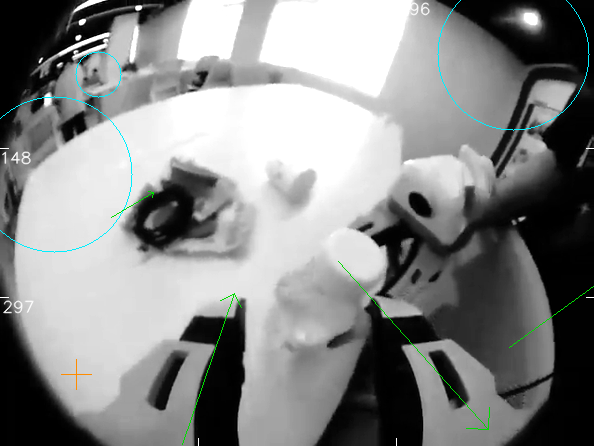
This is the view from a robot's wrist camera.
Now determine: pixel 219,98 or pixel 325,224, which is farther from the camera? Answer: pixel 219,98
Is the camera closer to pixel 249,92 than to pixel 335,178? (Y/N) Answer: N
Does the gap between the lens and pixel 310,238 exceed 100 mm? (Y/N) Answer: Y
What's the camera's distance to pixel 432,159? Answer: about 126 mm
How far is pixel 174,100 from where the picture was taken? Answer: about 697 mm
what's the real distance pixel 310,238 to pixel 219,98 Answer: about 913 mm
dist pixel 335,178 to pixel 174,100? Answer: about 908 mm
